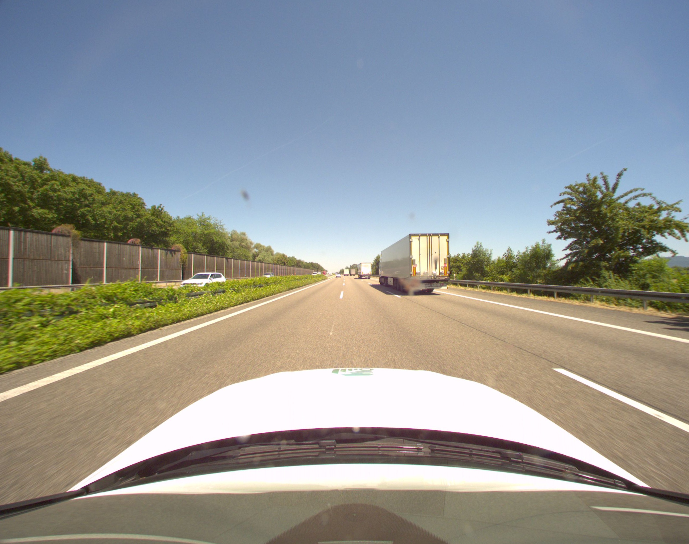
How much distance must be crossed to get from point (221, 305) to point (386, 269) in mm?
18242

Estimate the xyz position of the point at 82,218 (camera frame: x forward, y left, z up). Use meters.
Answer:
(26.94, 27.89, 5.36)

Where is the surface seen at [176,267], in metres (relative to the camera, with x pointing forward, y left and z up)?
(40.00, 26.86, 0.42)

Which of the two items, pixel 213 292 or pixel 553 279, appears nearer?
pixel 213 292

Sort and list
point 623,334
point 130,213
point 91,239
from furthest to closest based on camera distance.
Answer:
point 130,213
point 91,239
point 623,334

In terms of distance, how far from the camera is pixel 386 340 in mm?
5750

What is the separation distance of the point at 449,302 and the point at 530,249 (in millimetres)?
11170

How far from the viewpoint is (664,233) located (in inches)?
524

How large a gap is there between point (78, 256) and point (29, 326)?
98.4 ft

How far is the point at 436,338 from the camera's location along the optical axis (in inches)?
235

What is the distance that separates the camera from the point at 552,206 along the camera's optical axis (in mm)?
15832

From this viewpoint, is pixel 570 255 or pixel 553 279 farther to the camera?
pixel 553 279

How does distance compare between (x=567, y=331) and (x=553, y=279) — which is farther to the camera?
(x=553, y=279)

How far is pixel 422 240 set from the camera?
1572 cm

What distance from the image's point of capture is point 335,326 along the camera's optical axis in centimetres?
732

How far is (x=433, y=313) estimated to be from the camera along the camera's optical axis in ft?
31.0

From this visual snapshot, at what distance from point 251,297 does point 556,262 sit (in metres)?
20.9

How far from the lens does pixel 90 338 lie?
5.67 m

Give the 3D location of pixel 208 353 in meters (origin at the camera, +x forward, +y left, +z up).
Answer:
(5.04, 2.75, -1.61)

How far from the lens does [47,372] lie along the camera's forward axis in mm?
4224

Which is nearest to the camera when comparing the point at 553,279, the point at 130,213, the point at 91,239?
the point at 553,279

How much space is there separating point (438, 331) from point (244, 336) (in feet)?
16.1

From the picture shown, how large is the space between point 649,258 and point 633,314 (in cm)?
713
